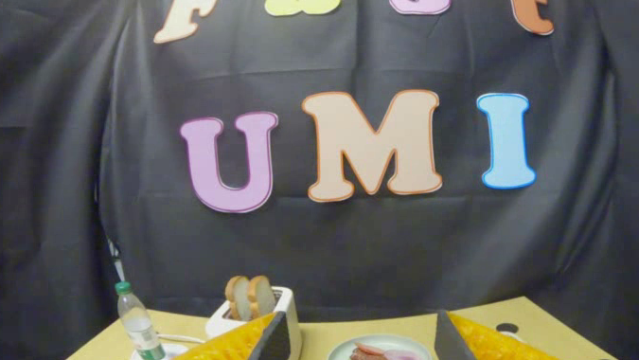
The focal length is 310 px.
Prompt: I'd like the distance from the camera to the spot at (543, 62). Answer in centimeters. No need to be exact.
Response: The depth is 68 cm.

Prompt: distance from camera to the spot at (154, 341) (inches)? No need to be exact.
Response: Maybe 18 in.

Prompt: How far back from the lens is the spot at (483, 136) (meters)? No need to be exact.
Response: 0.73 m.

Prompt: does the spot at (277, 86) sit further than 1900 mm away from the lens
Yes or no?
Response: no

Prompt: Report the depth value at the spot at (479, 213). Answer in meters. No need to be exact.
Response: 0.73 m from the camera.

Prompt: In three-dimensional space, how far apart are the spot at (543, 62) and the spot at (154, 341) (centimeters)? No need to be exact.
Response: approx 126 cm

